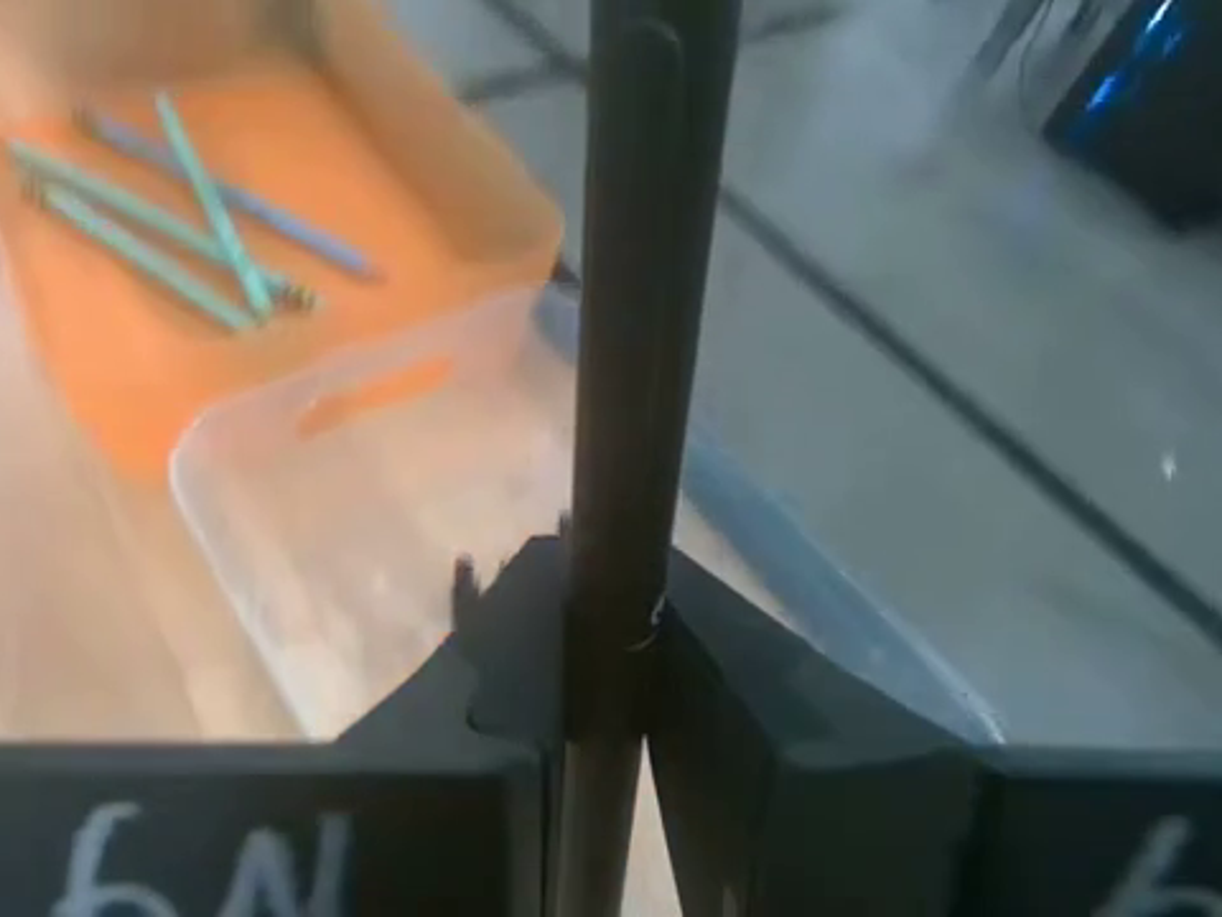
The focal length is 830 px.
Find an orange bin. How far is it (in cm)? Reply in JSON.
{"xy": [329, 128], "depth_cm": 45.1}
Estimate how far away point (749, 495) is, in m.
0.329
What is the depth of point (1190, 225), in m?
2.310
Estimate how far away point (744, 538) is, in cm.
32.5
